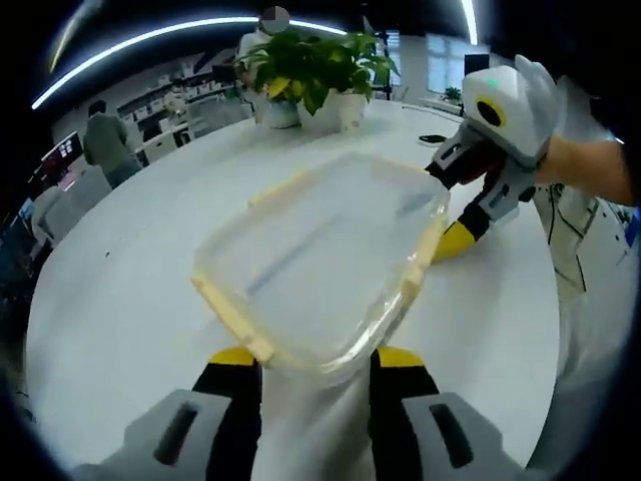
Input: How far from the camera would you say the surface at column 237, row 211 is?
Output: 26.6 centimetres.
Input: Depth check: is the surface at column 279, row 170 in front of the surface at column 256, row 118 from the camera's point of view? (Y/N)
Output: Y
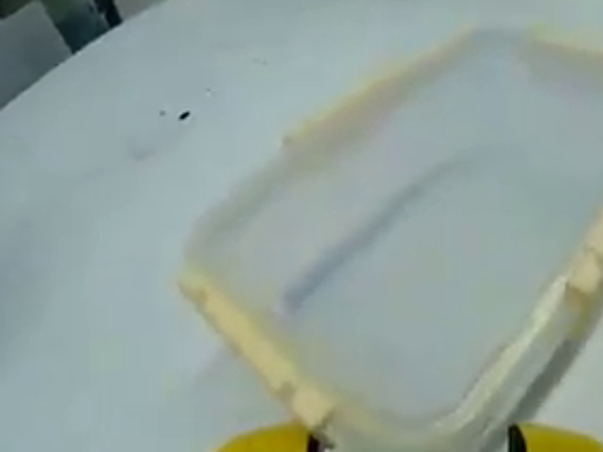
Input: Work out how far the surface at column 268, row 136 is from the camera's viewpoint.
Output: Somewhere near 30.8 centimetres.
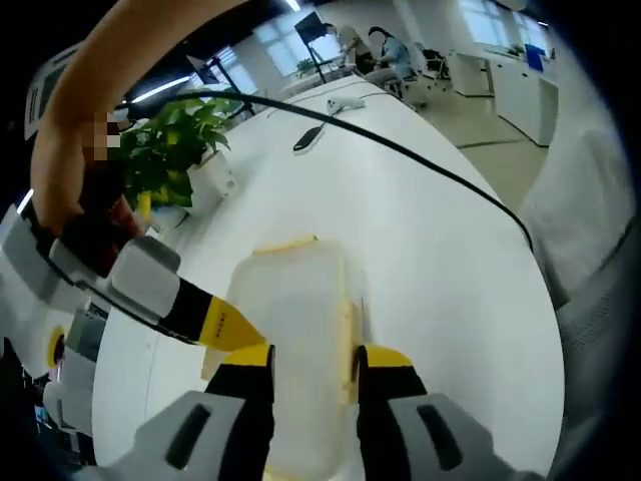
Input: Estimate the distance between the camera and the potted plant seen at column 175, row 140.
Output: Roughly 31.0 centimetres.
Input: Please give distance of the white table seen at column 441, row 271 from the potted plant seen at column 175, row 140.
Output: I'd say 48.6 centimetres.
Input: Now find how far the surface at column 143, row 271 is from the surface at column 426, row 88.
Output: I get 387.9 centimetres.
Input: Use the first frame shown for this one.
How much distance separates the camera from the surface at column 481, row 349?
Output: Maybe 11.4 centimetres.
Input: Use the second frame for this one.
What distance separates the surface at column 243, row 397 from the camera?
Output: 17.8 centimetres or so.
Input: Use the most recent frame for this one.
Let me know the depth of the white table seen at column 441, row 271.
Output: I'd estimate 17.7 centimetres.
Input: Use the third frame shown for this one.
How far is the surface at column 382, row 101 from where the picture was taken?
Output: 51.8 centimetres from the camera.
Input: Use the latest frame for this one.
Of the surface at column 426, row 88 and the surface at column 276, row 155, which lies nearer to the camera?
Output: The surface at column 276, row 155 is nearer the lens.
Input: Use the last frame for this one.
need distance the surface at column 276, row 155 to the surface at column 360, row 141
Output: Around 25.3 centimetres.
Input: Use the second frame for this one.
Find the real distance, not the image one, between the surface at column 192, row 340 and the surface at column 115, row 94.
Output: approx 39.5 centimetres
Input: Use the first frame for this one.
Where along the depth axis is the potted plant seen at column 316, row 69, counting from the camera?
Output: It's about 35.6 centimetres away.
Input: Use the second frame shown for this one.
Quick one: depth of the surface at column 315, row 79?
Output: The surface at column 315, row 79 sits about 34.8 centimetres away.
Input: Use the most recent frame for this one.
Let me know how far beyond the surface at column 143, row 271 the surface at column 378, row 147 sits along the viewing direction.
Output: It's 28.3 centimetres deeper.
